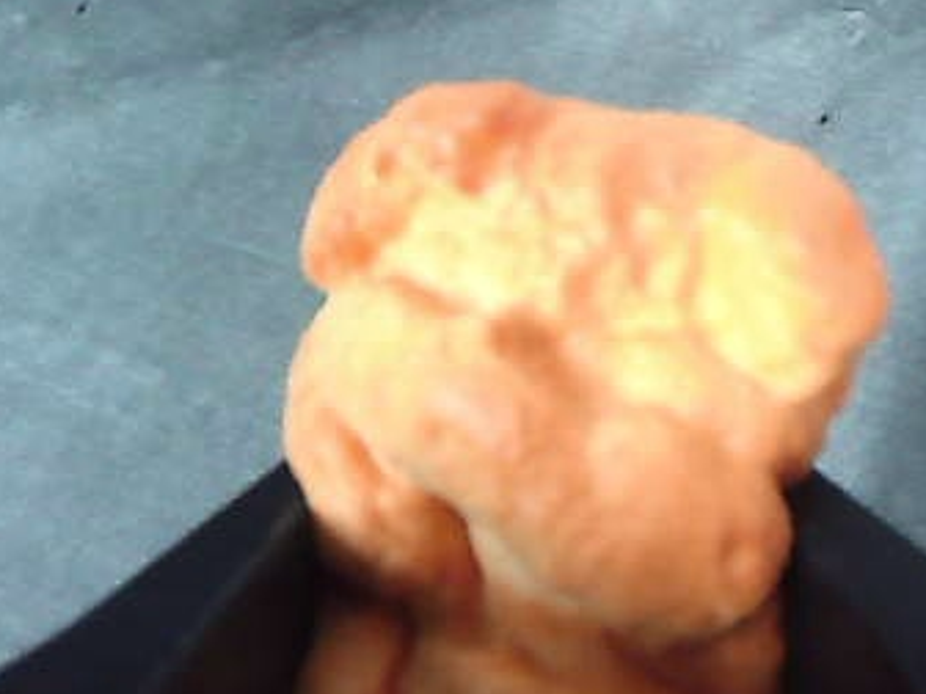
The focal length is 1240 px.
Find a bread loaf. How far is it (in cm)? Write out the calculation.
Location: (582, 356)
Endpoints: (291, 462), (801, 478)
Size in the image = sqrt((801 - 291)^2 + (478 - 462)^2) = 510 px
True size ≈ 4.3 cm
Distance = focal length * true size / size in the image = 1240 * 4.3 / 510 = 10.5 cm
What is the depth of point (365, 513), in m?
0.101
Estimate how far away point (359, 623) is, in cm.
10.4
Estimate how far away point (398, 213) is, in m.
0.106
